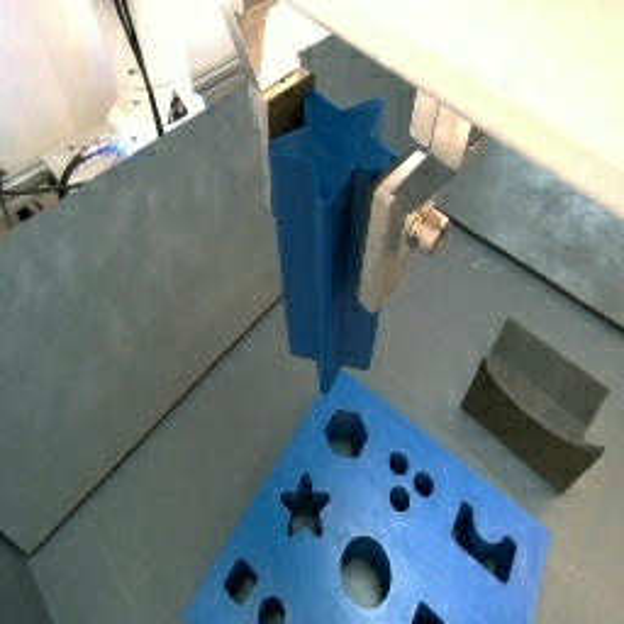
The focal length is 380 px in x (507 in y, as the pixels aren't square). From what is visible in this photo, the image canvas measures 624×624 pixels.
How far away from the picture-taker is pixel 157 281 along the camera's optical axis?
1.449ft

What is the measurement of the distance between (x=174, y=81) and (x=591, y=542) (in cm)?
67.0

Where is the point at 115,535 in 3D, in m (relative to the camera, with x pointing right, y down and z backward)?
(-0.191, 0.167, -0.383)

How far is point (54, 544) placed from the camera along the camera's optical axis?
378 mm

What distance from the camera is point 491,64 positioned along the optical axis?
0.220ft

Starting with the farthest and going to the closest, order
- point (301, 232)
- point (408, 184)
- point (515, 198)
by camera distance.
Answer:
point (515, 198), point (301, 232), point (408, 184)

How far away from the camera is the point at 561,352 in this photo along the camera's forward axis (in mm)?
494

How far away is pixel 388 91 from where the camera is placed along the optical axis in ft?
2.148

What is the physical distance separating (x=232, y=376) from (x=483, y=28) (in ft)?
1.435

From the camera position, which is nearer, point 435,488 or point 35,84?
point 435,488

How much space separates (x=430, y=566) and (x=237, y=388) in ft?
0.841

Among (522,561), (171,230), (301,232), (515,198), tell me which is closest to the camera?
(301,232)

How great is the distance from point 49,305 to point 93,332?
0.147 feet

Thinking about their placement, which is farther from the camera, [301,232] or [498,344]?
[498,344]

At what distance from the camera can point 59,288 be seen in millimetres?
385

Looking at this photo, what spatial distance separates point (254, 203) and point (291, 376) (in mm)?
181

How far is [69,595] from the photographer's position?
1.168 ft

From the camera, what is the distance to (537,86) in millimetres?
64

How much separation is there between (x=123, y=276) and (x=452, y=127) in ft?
1.328

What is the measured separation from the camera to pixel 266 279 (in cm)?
52.3

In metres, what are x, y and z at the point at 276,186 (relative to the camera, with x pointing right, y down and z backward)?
(-0.009, -0.032, -0.125)

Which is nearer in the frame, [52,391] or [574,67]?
[574,67]

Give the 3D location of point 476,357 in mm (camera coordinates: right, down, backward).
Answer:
(222, 41, -491)
